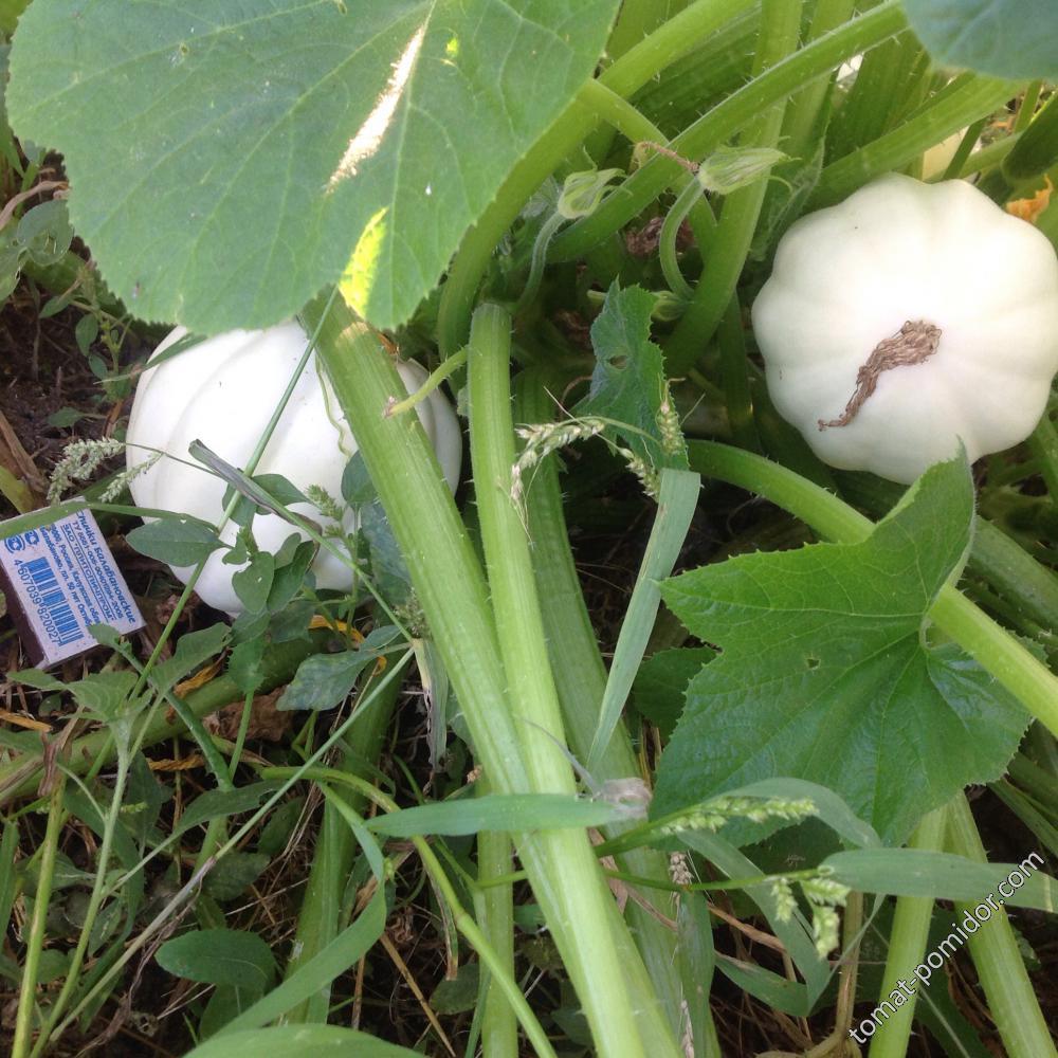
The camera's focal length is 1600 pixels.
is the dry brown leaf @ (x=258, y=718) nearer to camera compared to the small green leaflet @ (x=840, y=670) no
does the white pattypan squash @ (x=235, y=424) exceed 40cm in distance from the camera yes
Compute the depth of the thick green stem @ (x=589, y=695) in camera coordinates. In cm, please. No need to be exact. about 53cm
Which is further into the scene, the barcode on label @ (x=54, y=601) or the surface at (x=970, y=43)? the barcode on label @ (x=54, y=601)
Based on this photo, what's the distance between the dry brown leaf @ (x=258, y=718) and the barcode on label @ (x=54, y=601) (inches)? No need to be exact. about 4in
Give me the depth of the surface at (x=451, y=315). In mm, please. about 558mm
